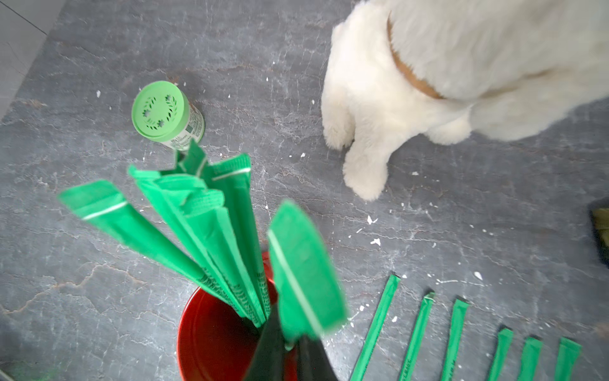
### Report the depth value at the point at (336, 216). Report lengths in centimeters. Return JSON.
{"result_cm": 25.9}

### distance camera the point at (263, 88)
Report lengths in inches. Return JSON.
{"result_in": 11.5}

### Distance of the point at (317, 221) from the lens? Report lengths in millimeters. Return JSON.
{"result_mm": 261}

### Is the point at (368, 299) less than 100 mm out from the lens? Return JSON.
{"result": false}

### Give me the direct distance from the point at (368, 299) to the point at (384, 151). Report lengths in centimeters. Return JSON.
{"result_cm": 15.7}

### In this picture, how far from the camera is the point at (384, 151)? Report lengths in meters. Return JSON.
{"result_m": 0.195}

